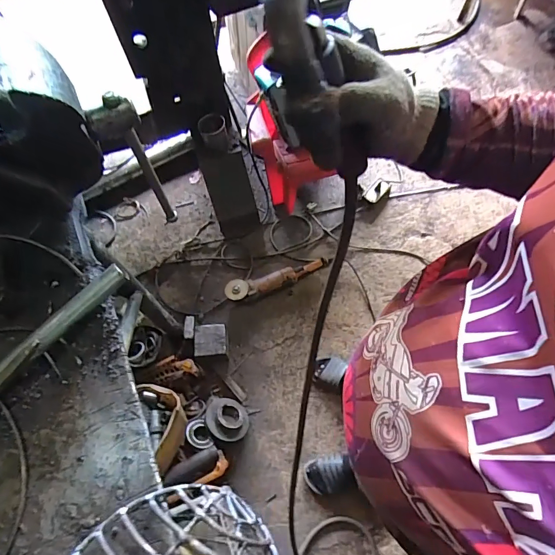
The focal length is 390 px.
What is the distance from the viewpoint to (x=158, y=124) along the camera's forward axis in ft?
4.44

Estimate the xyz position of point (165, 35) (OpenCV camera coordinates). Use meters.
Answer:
(-0.289, -0.627, 1.012)

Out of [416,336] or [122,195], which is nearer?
[416,336]

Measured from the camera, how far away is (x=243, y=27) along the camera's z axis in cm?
135.1

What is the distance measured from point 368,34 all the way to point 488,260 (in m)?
1.08

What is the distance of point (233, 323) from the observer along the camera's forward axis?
1.34 m

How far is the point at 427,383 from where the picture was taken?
11.13 inches

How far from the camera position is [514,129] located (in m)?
0.34

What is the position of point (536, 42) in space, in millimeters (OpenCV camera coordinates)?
(1194, -1084, 1803)

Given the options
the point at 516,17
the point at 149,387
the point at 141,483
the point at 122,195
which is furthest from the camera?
the point at 516,17

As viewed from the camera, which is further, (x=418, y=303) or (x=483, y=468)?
(x=418, y=303)

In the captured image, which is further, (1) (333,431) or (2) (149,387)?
(1) (333,431)

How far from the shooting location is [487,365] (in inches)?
9.99

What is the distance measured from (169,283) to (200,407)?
0.46 meters

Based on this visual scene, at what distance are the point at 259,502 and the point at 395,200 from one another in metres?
1.16

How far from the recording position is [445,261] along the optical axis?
36.8 centimetres

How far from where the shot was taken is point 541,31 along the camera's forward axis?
1816 mm

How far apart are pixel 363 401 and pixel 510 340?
0.13 meters

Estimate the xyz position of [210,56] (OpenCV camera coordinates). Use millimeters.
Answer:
(-193, -641, 1136)

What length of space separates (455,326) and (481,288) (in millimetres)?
35

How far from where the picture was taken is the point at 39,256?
18.02 inches

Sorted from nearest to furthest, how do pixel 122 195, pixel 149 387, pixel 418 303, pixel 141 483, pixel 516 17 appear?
pixel 418 303, pixel 141 483, pixel 149 387, pixel 122 195, pixel 516 17

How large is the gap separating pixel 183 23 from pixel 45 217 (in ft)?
2.52
